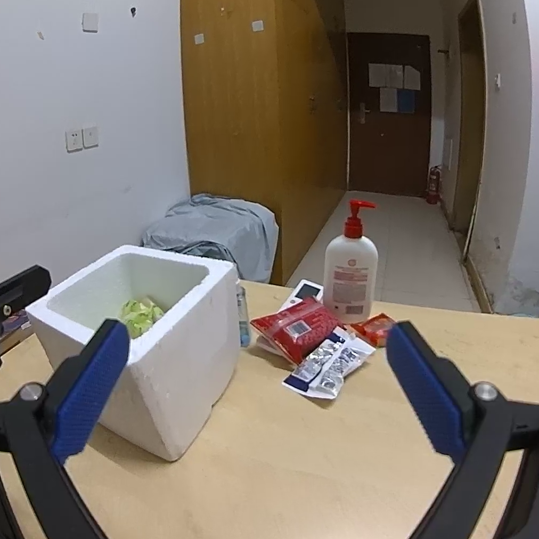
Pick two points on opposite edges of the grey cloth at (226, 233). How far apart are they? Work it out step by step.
True size ≈ 64.4 cm
Endpoints: (166, 213), (276, 250)
Apparent size = √((276 - 166)² + (250 - 213)²) = 116 px
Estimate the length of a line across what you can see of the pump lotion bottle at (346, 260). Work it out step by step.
True size ≈ 7.9 cm
Endpoints: (325, 259), (377, 263)
Apparent size = √((377 - 325)² + (263 - 259)²) = 52 px
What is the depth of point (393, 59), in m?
3.302
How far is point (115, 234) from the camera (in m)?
1.461
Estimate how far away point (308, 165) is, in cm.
224.6
